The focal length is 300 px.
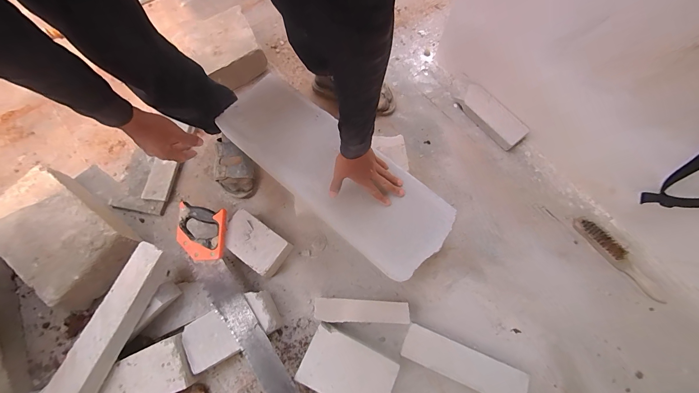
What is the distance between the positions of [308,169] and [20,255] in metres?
0.693

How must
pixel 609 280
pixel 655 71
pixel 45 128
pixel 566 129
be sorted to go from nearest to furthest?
1. pixel 655 71
2. pixel 609 280
3. pixel 566 129
4. pixel 45 128

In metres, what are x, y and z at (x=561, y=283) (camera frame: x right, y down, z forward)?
(0.530, 0.218, 0.741)

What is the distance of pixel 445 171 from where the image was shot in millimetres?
851

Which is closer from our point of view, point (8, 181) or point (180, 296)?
point (180, 296)

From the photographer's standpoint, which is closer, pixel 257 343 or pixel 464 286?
pixel 257 343

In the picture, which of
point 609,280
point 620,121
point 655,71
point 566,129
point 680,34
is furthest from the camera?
point 566,129

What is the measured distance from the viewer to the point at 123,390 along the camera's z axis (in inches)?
23.31

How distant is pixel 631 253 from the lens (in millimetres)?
724

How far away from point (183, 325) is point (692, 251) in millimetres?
1190

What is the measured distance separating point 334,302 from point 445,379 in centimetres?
30.9

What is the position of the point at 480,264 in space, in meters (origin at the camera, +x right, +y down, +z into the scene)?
(0.337, 0.177, 0.763)

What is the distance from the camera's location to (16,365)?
684mm

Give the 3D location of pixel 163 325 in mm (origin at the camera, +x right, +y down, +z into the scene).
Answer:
(-427, 294, 677)

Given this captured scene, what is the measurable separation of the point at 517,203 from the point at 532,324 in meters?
0.308

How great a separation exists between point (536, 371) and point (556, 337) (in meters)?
0.096

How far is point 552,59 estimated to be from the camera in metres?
0.825

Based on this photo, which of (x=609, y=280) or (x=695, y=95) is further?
(x=609, y=280)

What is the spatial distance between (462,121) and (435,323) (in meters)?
0.573

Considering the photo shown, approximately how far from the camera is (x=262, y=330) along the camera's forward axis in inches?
25.30

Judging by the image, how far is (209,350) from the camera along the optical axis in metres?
0.636

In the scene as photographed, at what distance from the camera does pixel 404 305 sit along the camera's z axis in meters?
0.666

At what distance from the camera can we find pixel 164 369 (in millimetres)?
606
